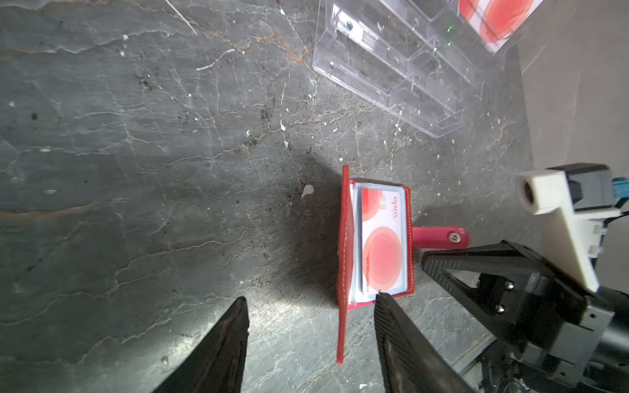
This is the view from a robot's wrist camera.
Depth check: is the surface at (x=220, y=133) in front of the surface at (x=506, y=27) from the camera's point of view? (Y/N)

Y.

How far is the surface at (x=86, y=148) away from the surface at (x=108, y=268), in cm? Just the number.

5.9

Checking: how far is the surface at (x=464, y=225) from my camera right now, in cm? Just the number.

31.0

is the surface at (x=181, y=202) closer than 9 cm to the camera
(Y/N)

N.

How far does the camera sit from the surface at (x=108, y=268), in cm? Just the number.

11.3

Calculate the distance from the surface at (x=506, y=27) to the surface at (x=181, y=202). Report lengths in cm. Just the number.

34.0

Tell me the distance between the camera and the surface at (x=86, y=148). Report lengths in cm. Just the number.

11.3

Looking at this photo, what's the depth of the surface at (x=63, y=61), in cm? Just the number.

11.2

